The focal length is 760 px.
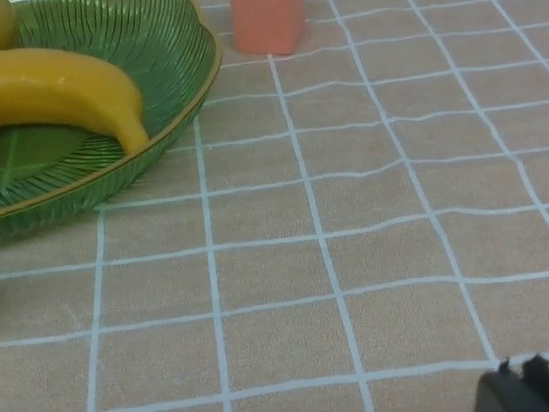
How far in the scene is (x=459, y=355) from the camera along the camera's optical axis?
0.28 m

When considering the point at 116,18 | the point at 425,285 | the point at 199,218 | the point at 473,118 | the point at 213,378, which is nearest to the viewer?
the point at 213,378

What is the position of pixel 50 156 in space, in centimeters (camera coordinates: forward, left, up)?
(38.5, 11.5, 2.5)

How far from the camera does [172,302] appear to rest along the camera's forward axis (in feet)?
0.99

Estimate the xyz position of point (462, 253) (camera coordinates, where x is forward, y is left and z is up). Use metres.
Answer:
(0.317, -0.077, -0.020)

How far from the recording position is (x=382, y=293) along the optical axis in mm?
301

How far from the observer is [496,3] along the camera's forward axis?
0.49 meters

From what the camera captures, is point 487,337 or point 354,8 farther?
point 354,8

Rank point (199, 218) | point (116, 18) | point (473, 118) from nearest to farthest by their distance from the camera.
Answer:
point (199, 218)
point (473, 118)
point (116, 18)

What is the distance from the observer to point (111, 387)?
0.886 ft

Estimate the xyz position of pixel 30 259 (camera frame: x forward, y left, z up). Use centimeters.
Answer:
(32.6, 10.7, -2.3)

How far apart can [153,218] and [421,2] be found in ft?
0.83

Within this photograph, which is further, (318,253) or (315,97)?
(315,97)

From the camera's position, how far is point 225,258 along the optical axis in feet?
1.05

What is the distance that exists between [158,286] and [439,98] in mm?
190

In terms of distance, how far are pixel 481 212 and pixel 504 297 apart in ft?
0.17

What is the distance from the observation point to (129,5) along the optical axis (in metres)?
0.45

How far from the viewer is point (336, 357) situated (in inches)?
10.89

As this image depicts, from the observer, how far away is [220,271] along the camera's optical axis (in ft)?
1.03

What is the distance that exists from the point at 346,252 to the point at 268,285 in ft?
0.12

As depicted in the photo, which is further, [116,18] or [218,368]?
[116,18]

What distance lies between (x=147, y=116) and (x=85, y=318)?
0.14 meters

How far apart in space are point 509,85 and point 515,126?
4.0 cm
